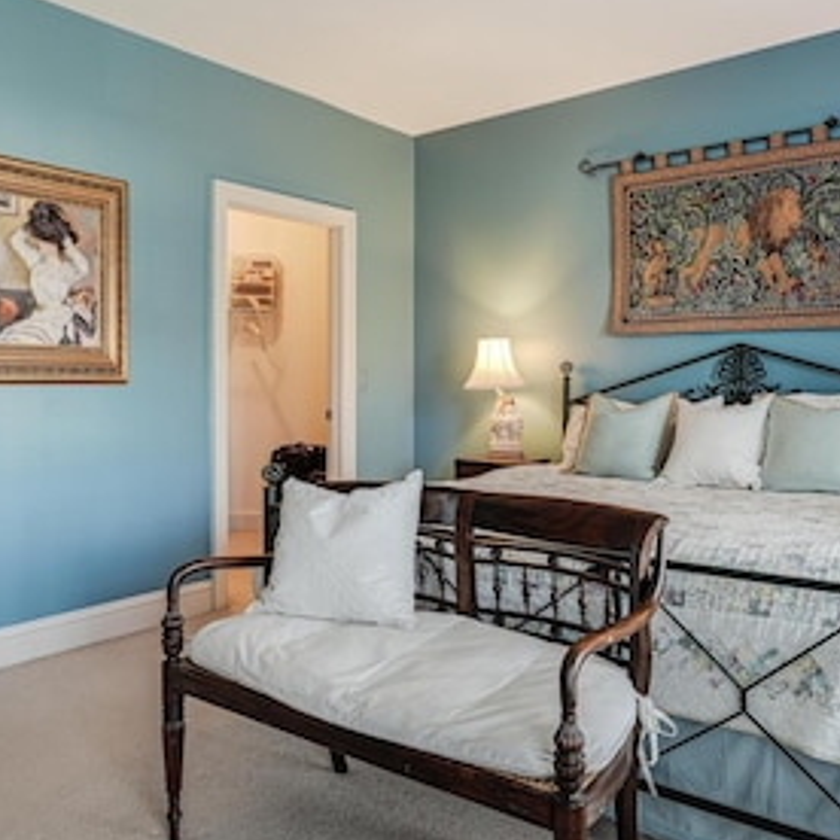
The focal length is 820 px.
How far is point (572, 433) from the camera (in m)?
3.940
